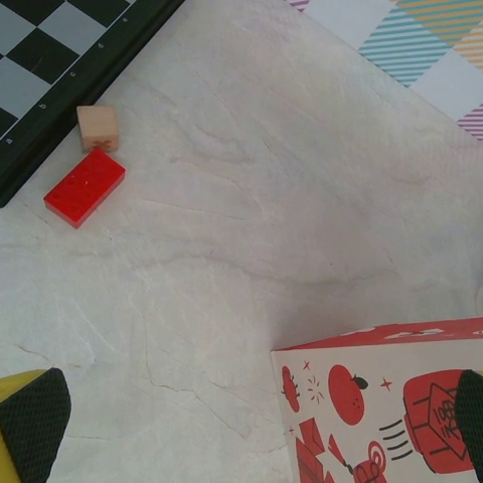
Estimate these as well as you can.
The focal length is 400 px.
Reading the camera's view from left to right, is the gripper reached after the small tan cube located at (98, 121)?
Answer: yes
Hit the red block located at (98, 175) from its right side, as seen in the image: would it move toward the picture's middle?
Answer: no
